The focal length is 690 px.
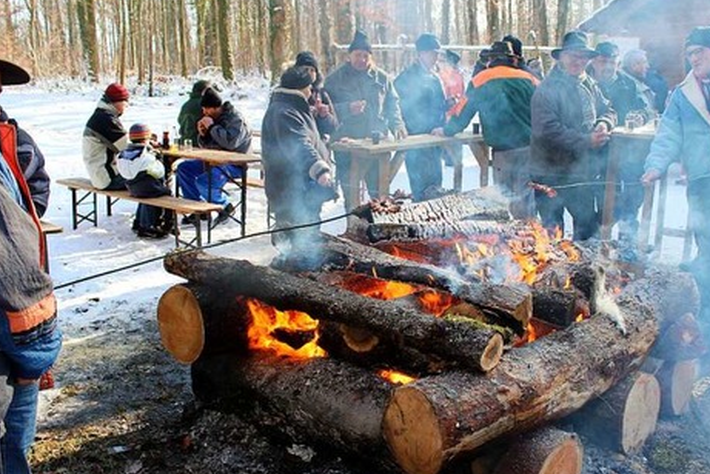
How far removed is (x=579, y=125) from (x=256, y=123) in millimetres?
12700

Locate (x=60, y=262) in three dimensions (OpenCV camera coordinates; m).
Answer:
(-3.14, 0.28, 7.67)

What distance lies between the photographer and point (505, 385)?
125 inches

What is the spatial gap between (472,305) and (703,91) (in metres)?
3.13

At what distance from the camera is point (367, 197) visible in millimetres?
10263

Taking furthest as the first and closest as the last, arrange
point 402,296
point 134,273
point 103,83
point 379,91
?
1. point 103,83
2. point 379,91
3. point 134,273
4. point 402,296

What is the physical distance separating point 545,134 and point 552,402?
3999mm

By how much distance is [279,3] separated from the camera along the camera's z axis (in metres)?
15.6

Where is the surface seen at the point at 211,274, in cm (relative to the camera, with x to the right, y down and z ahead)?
(-88, 23, 434)

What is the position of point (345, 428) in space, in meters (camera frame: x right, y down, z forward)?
(-0.05, 0.99, 3.54)

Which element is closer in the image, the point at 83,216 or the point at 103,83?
the point at 83,216

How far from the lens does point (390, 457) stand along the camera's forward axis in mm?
3391

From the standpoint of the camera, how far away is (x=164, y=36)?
108 feet

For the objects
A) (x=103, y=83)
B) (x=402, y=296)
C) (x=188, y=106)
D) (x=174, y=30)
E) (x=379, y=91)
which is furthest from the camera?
(x=174, y=30)

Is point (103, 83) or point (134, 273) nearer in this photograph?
point (134, 273)

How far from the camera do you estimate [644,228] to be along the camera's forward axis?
7436 millimetres

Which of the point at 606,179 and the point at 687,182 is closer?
the point at 687,182

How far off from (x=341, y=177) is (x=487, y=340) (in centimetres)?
618

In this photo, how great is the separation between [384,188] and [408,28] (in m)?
28.5

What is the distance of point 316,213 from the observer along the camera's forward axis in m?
7.17

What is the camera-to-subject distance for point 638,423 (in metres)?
3.87

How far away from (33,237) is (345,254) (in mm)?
2342

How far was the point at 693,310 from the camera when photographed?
4808 mm
